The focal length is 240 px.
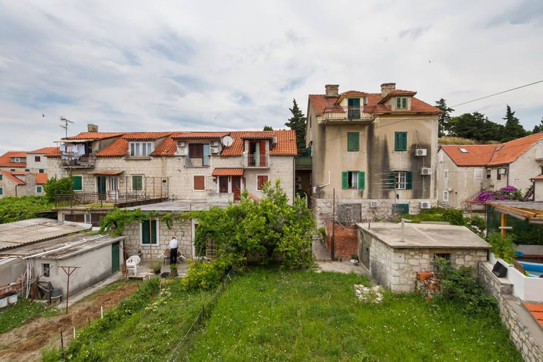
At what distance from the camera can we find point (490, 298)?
7.57 metres

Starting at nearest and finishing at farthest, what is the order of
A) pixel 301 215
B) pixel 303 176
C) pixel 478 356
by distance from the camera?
1. pixel 478 356
2. pixel 301 215
3. pixel 303 176

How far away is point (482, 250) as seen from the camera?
8977 millimetres

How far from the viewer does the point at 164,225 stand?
1394cm

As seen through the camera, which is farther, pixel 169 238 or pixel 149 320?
pixel 169 238

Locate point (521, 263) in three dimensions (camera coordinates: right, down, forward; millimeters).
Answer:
(8569, 2835, 8078)

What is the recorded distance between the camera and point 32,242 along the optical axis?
1144cm

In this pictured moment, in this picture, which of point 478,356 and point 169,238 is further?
point 169,238

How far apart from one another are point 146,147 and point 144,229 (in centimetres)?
1055

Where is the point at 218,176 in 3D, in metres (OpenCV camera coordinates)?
(-4.53, -0.41, 20.23)

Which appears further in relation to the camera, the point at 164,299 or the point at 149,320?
the point at 164,299

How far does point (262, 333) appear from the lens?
22.5ft

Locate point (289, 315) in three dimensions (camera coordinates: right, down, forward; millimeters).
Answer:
(592, 4469, 7852)

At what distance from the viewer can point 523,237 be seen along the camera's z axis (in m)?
10.3

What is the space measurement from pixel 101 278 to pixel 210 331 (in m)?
8.17

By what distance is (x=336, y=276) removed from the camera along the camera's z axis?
1100 centimetres

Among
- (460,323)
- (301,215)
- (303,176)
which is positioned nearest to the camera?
(460,323)

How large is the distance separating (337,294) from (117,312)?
7.96 meters

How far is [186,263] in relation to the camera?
1364 centimetres

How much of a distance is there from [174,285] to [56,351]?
449 centimetres

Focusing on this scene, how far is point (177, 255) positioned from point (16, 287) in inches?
255

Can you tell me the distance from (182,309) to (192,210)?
6.16 metres

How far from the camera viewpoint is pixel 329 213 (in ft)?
66.7
